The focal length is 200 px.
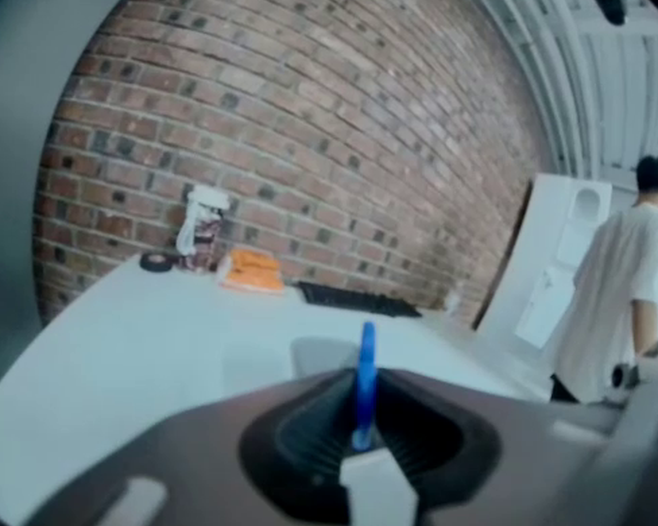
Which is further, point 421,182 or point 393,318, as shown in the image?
point 421,182

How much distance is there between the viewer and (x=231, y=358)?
249 mm

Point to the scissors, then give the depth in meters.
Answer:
(363, 381), 0.100 meters

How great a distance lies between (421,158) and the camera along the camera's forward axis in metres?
0.63

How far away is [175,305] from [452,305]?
3.237 ft

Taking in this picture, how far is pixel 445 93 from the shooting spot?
57.1cm

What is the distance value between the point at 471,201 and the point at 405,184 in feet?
1.46

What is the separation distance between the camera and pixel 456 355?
0.46 m

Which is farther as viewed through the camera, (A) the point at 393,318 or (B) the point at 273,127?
(A) the point at 393,318

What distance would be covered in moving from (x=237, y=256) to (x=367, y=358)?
1.383 ft

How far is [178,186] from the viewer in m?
0.42

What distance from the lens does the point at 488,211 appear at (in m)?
0.89

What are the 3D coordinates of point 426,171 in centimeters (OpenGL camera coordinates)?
(34.9, 34.0, -65.5)

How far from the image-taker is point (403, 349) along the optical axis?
0.42 m

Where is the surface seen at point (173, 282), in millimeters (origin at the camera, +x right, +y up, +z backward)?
(-309, -36, -361)

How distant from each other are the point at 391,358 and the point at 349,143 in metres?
0.56

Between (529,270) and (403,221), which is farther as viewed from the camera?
(529,270)

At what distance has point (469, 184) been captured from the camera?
0.77 metres
